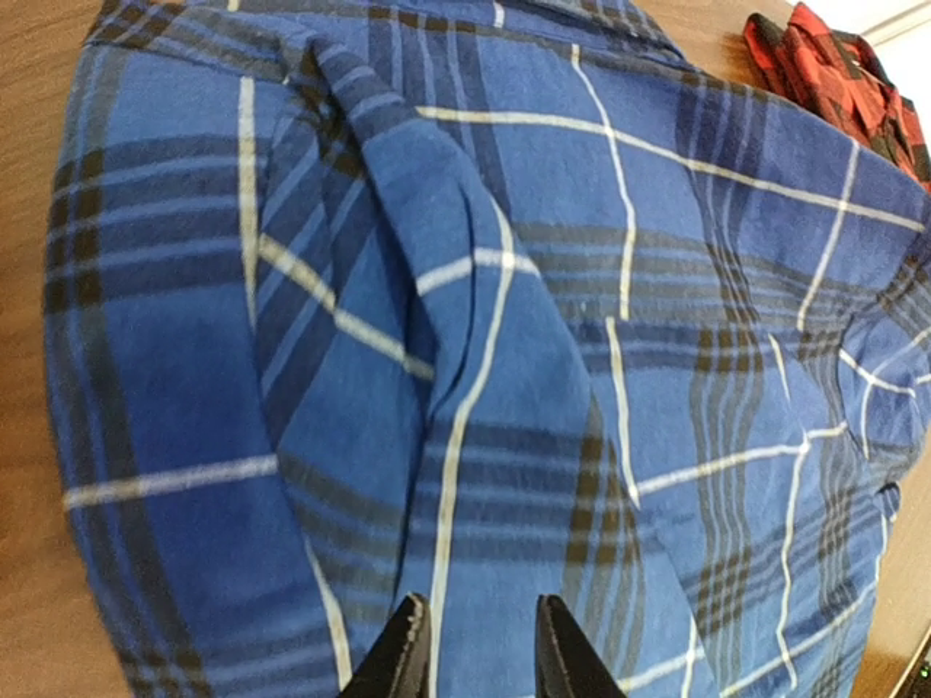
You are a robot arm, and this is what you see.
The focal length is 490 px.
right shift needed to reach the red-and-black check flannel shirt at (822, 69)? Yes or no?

Yes

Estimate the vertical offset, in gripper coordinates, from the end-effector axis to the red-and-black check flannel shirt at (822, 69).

16.6 cm up

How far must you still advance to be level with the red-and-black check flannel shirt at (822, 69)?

21.0 cm

